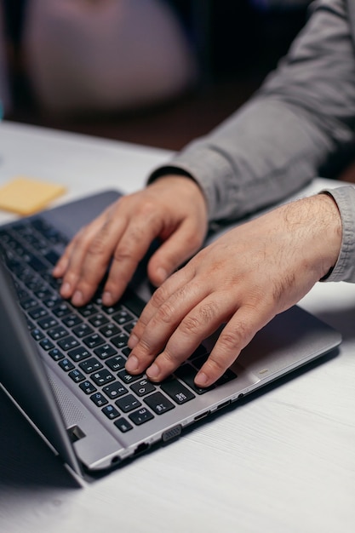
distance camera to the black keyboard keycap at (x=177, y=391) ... 588 millimetres.
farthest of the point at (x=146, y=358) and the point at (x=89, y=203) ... The point at (x=89, y=203).
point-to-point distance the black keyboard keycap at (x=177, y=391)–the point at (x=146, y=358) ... 33 millimetres.
